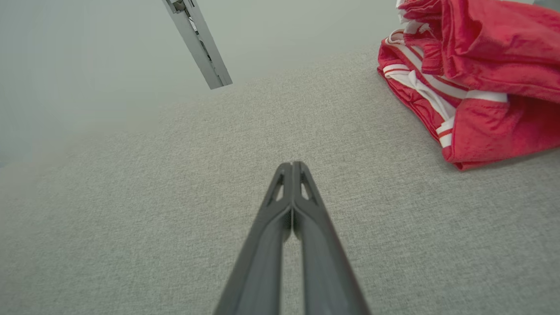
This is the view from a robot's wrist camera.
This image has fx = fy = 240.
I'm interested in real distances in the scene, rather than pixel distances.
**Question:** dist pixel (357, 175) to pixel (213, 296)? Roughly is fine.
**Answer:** about 14 centimeters

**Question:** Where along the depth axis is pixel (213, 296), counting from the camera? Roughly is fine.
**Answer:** about 17 centimeters

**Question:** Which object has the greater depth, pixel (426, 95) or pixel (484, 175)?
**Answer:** pixel (426, 95)

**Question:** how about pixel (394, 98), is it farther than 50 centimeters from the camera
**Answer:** no

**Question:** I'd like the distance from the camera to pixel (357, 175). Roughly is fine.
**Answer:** about 20 centimeters

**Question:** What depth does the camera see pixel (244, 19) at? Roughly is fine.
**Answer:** about 64 centimeters

